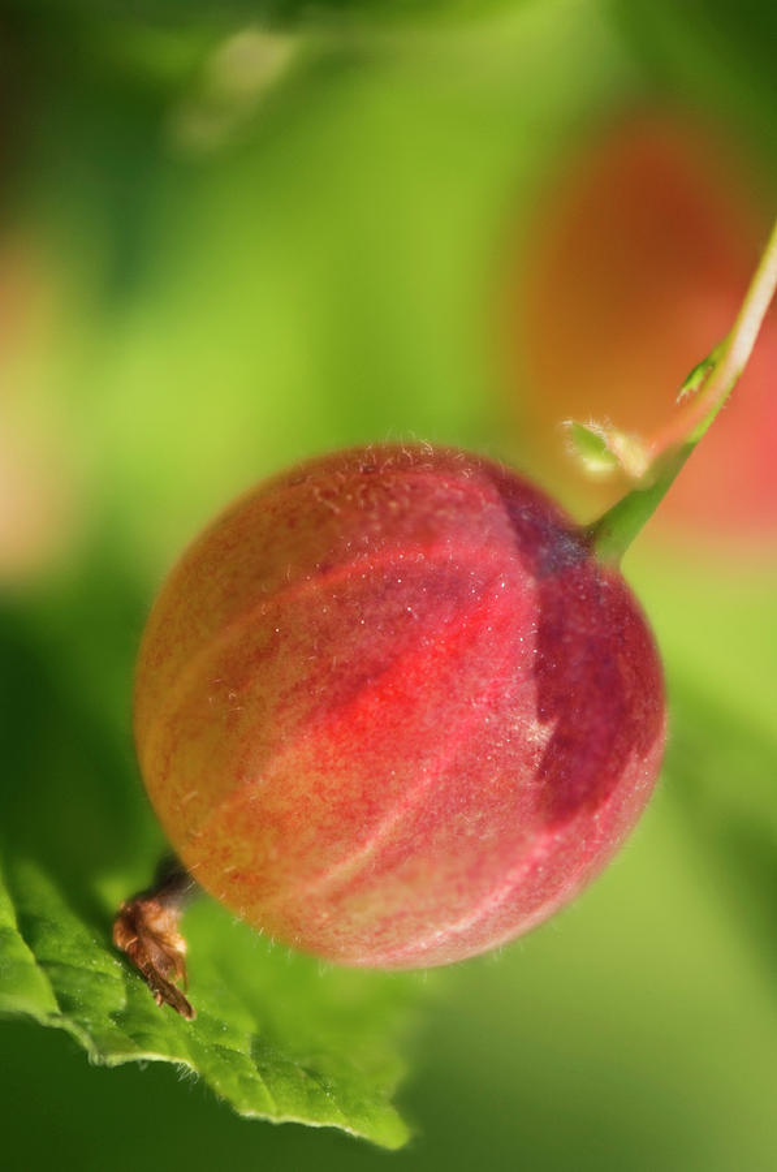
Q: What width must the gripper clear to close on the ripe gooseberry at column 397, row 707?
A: roughly 17 millimetres
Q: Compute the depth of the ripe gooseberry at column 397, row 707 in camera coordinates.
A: roughly 69 millimetres
